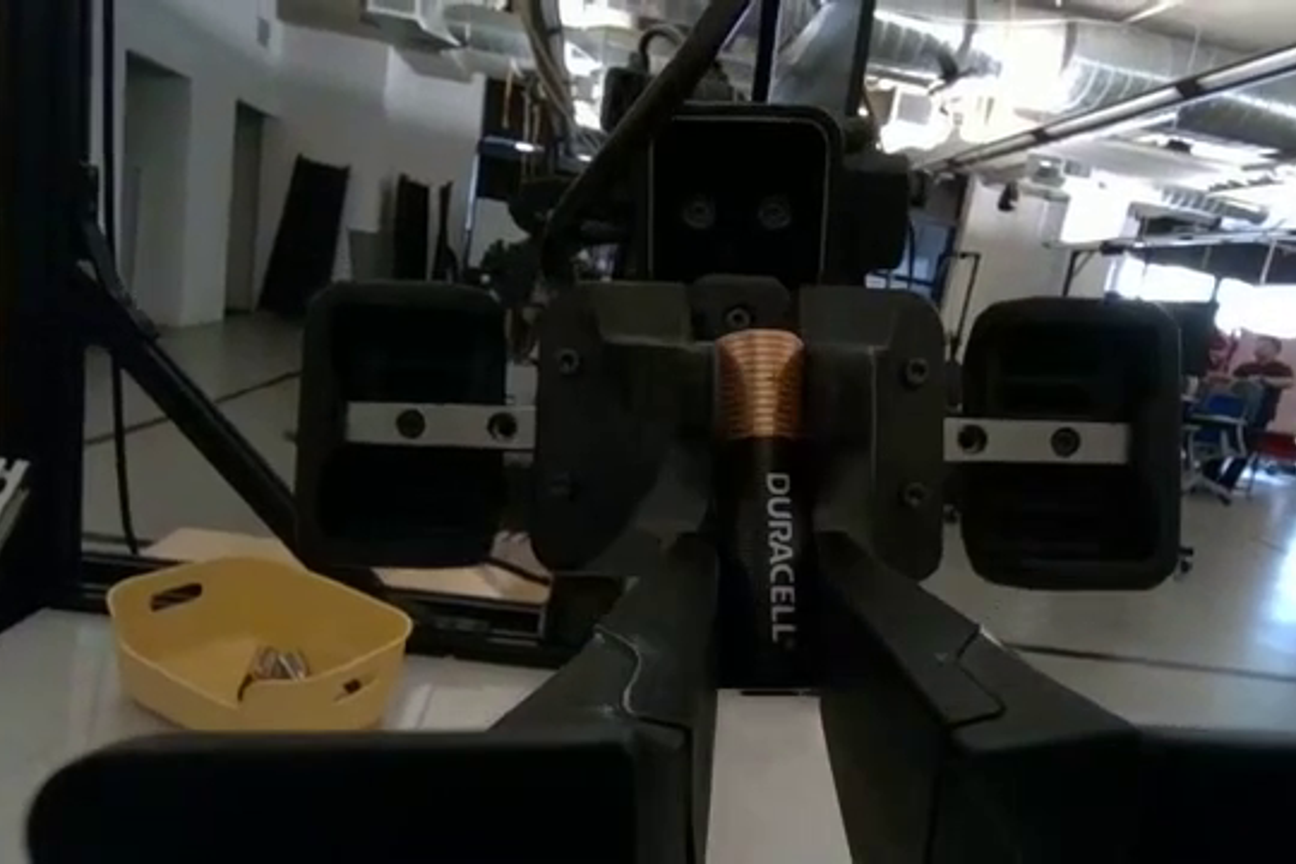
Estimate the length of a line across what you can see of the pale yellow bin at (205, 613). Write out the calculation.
True span ~ 15.1 cm
Opposite edges: (118, 645), (404, 645)
Span in the image = 404 - 118 = 286 px
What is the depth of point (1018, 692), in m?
0.063
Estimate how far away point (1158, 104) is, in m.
4.307
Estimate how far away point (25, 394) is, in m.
0.483
